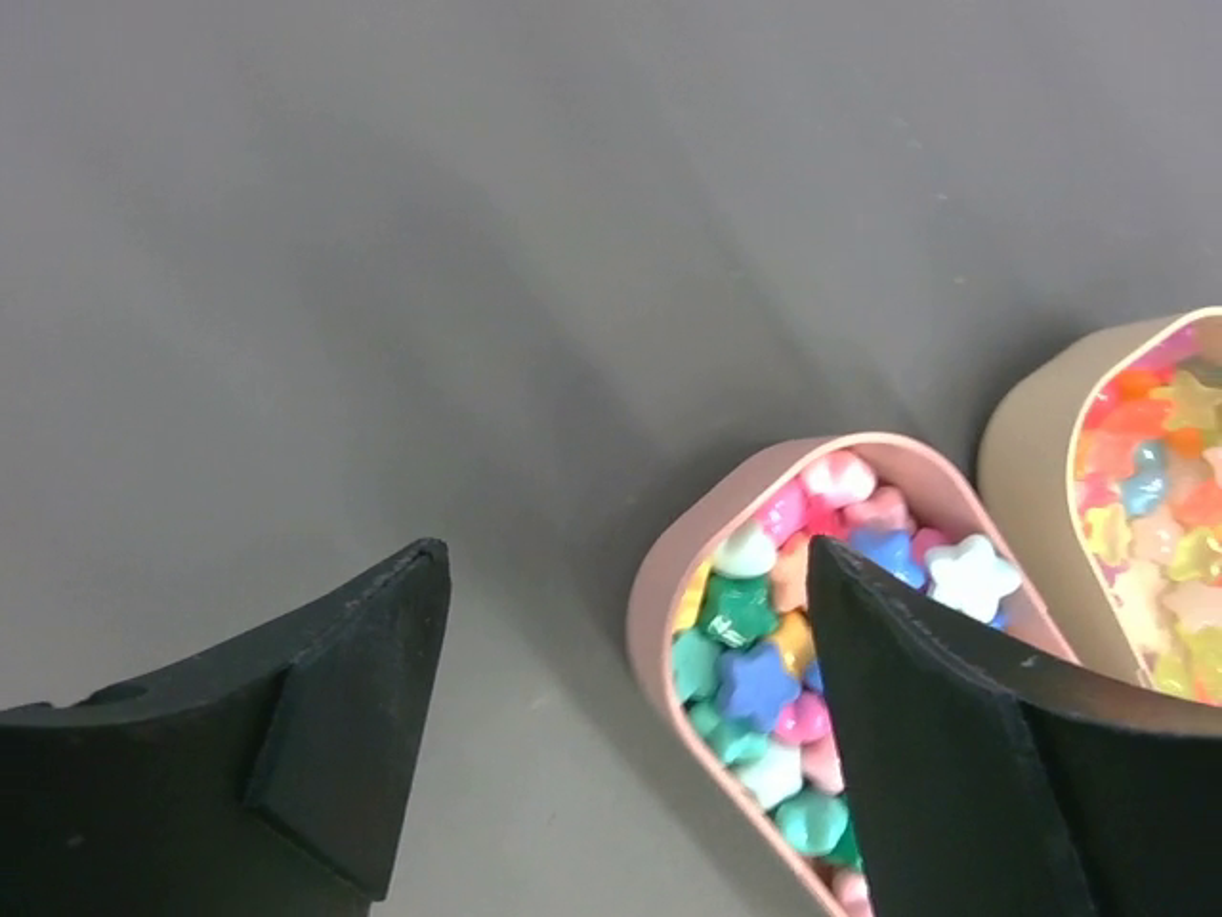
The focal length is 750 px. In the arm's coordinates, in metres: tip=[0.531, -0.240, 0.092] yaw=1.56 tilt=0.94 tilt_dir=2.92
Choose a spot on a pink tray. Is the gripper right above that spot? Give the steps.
Pink tray: at (944, 501)
Where the gripper would land: (566, 536)
Gap right in the image: about 0.103 m
Gap up in the image: about 0.009 m
Image right, in the arm's axes = (cos(yaw), sin(yaw)) = (cos(1.56), sin(1.56)) = (0.011, 1.000)
Image up, in the arm's axes = (-sin(yaw), cos(yaw)) = (-1.000, 0.011)
Move = gap right * image right + gap up * image up = 0.103 * (0.011, 1.000) + 0.009 * (-1.000, 0.011) = (-0.008, 0.103) m
New position = tip + move = (0.531, -0.240) + (-0.008, 0.103) = (0.523, -0.137) m
Length of the move = sqrt((-0.008)^2 + 0.103^2) = 0.103 m
Lined up (within 0.02 m)? 0.103 >= 0.02, so no
